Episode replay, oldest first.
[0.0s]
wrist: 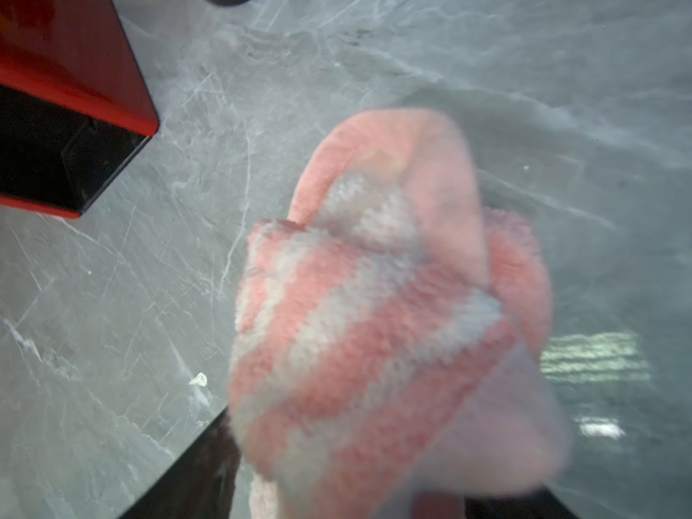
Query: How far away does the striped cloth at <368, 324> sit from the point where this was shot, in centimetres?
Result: 6.4 centimetres.
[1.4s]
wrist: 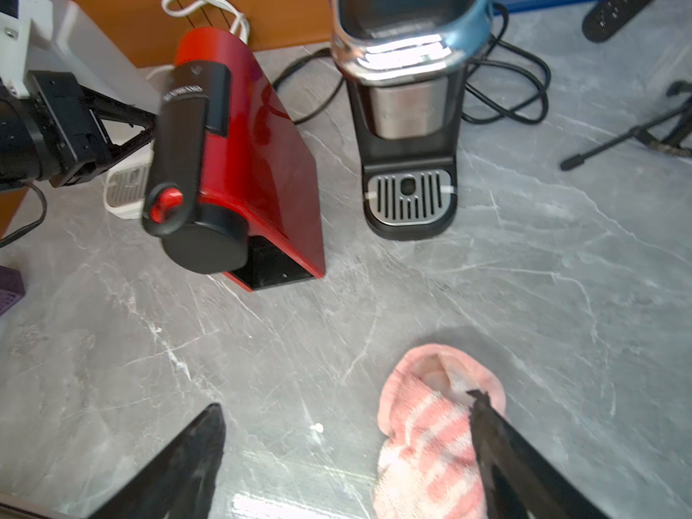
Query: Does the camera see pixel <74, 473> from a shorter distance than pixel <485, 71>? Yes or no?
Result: Yes.
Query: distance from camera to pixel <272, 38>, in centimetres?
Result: 57.8 centimetres.
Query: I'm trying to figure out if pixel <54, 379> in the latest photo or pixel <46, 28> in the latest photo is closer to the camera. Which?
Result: Pixel <46, 28> in the latest photo.
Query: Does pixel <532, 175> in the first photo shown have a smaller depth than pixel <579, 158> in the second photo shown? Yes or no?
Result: Yes.
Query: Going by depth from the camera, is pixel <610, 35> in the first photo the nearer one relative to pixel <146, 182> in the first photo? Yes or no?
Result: Yes.
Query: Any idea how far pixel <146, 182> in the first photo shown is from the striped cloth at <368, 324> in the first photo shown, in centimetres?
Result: 20.8 centimetres.
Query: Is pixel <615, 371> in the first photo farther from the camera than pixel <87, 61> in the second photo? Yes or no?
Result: No.
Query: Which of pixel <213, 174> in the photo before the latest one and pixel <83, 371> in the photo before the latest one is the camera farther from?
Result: Pixel <83, 371> in the photo before the latest one.
